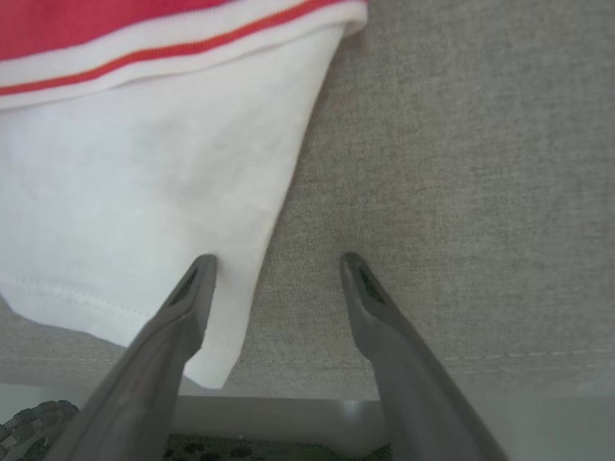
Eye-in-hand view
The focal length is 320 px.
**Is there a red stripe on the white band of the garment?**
Yes, a thin red stripe runs along the white band.

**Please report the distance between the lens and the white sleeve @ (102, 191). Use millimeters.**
Approx. 103mm

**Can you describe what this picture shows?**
Two dark gripper fingers are held open over a grey cloth surface, with a piece of white and red clothing lying at the left.

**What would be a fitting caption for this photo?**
A gripper reaches toward a red and white garment lying on grey fabric.

